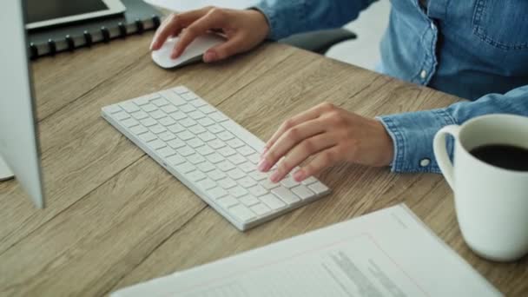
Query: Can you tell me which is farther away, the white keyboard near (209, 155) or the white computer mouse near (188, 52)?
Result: The white computer mouse.
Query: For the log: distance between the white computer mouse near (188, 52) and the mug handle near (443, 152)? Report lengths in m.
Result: 0.450 metres.
